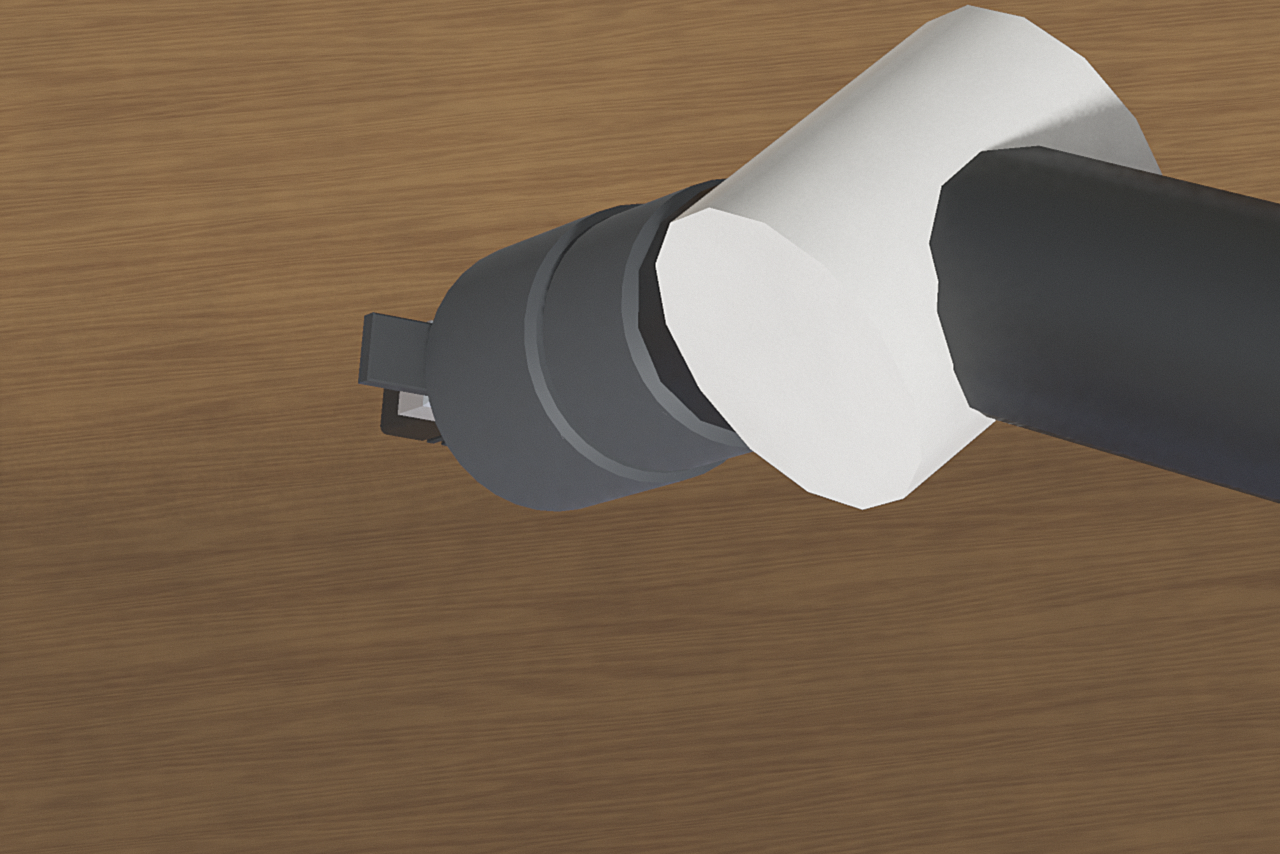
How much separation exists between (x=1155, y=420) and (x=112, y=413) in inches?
66.21

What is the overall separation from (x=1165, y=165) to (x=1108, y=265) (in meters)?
1.768

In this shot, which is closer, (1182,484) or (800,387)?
(800,387)

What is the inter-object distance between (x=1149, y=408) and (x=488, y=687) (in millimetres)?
1551

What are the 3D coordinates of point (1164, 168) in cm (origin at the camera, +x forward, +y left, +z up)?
(271.8, -27.7, 13.6)

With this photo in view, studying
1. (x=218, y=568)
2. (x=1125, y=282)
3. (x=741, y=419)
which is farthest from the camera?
(x=218, y=568)

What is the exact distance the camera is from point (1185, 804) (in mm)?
2457

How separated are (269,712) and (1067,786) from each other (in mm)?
385

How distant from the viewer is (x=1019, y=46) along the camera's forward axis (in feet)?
3.357

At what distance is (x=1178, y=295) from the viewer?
3.121 ft

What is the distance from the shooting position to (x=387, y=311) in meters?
2.647

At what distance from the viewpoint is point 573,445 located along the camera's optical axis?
1123 millimetres

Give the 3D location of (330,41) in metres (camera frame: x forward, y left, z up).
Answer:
(2.767, 0.166, 0.207)

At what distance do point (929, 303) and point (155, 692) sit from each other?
1.533 m

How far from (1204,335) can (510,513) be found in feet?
5.343

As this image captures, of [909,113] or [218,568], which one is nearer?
[909,113]

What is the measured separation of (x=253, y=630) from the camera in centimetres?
251.5

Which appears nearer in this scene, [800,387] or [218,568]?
[800,387]

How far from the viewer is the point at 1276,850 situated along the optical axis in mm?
2441

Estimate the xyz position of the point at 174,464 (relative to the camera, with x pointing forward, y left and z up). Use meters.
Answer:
(2.580, 0.233, -0.019)

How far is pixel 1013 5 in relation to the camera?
9.161 ft

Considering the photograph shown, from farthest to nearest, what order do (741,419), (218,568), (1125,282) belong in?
(218,568) > (741,419) > (1125,282)

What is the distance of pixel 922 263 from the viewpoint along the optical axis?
993 mm
